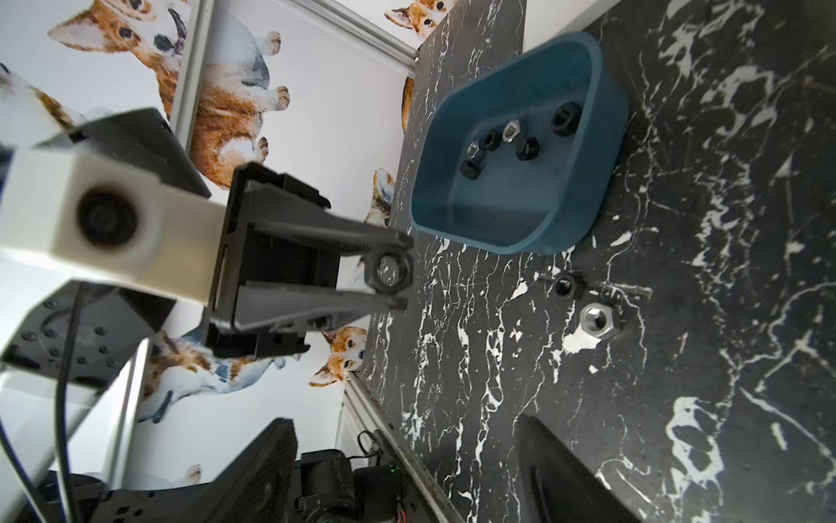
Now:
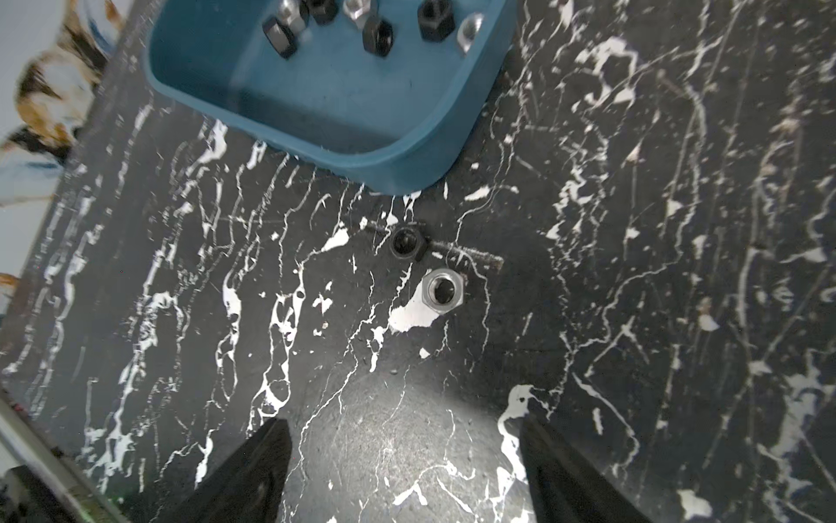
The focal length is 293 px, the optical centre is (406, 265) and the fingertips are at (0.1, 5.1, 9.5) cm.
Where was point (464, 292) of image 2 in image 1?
[617, 320]
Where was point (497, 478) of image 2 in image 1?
[672, 478]
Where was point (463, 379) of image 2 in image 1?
[628, 390]
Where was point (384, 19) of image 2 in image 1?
[529, 137]
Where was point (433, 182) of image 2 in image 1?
[581, 237]
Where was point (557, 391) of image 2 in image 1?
[725, 404]
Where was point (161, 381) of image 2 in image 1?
[433, 386]
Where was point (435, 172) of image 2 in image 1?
[580, 231]
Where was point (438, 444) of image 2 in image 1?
[613, 442]
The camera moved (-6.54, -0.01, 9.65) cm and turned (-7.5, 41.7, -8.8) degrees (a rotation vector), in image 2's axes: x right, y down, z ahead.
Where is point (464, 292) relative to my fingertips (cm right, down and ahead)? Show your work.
In image 1: (617, 320)
Lens distortion: small
Corrected for the turn = (617, 320) rotated by (7.5, -41.7, 8.8) degrees = (369, 284)
Parallax in x = 369 - 464 = -95 px
Pixels from centre = 369 - 406 = -37 px
Depth = (focal length * move right - pixels from centre * move ahead) / parallax = (293 * (-6.54) - (-37) * 9.65) / (-95) = (-1916.22 - (-357.05)) / (-95) = -1559.17 / (-95) = 16.4 cm
Right of the camera = (x - centre x) * depth / focal length = (464 - 406) * 16.4 / 293 = 3.2 cm
Down from the camera = (y - centre y) * depth / focal length = (292 - 265) * 16.4 / 293 = 1.5 cm
From the fingertips = (right, down, depth) - fingertips = (3.2, 1.5, 16.4) - (0.1, 5.1, 9.5) = (3.1, -3.6, 6.9) cm
Would the fingertips close on that exact spot? no
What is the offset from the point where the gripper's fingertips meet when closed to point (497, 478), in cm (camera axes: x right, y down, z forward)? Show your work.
In image 1: (672, 478)
Lens distortion: small
Corrected for the turn = (672, 478) rotated by (7.5, -41.7, 8.8) degrees = (381, 396)
Parallax in x = 381 - 497 = -116 px
Pixels from centre = 381 - 406 = -25 px
Depth = (focal length * move right - pixels from centre * move ahead) / parallax = (293 * (-6.54) - (-25) * 9.65) / (-116) = (-1916.22 - (-241.25)) / (-116) = -1674.97 / (-116) = 14.4 cm
Right of the camera ~ 4.6 cm
Down from the camera ~ 9.8 cm
From the fingertips = (right, down, depth) - fingertips = (4.6, 9.8, 14.4) - (0.1, 5.1, 9.5) = (4.5, 4.7, 4.9) cm
Would the fingertips close on that exact spot? no
